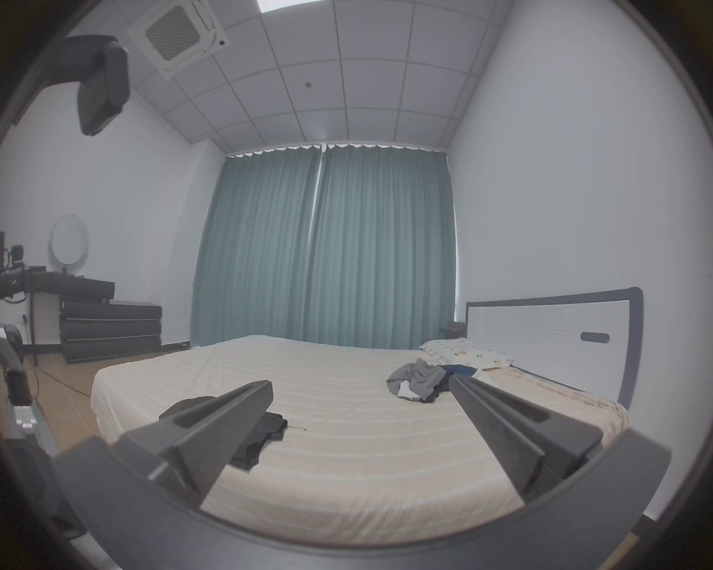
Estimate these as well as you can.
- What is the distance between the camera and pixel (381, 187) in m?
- Pixel (381, 187) sits about 2.18 m away.
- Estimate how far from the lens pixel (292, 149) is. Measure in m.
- Depth: 2.31 m.
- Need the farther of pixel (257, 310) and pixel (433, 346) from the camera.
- Probably pixel (257, 310).
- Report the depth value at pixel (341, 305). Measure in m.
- Maybe 2.06 m.
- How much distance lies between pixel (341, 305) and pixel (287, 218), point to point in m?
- Somewhere around 1.23 m.
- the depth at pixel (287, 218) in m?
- I'd estimate 2.19 m.
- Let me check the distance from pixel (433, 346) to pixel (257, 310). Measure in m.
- They're about 1.89 m apart.
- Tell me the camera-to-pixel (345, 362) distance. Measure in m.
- Maybe 1.21 m.
